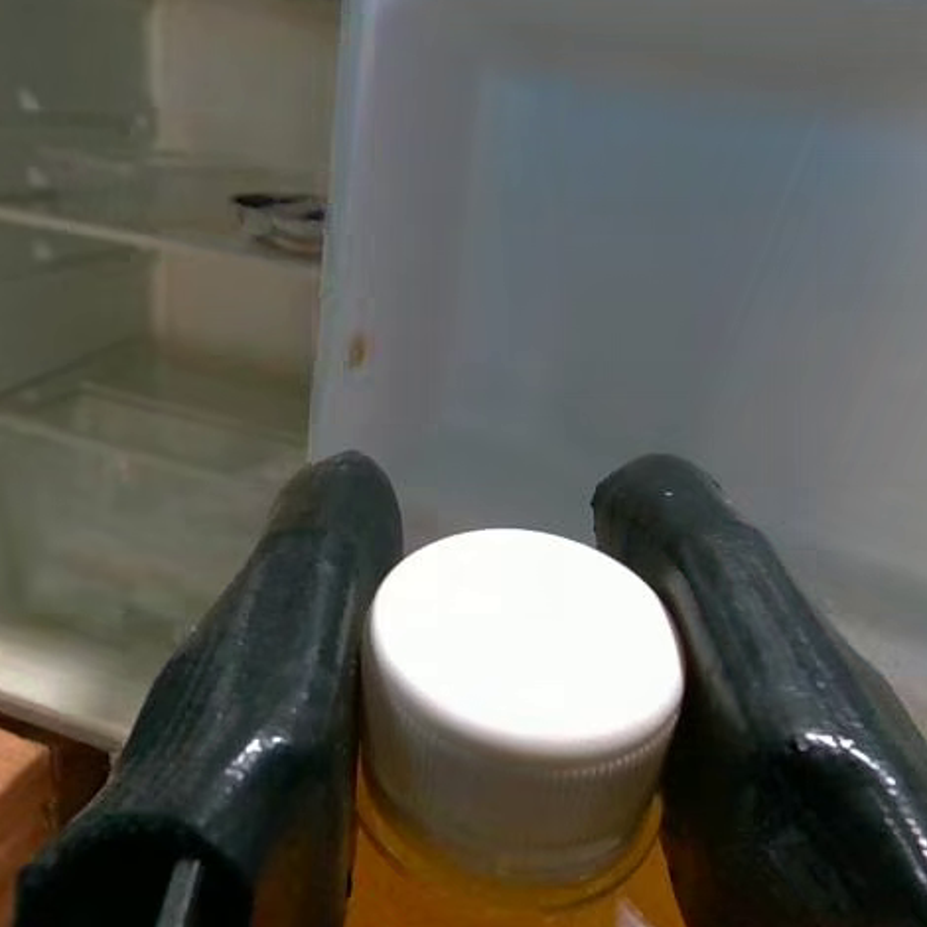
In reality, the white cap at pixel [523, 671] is 1 inch wide.
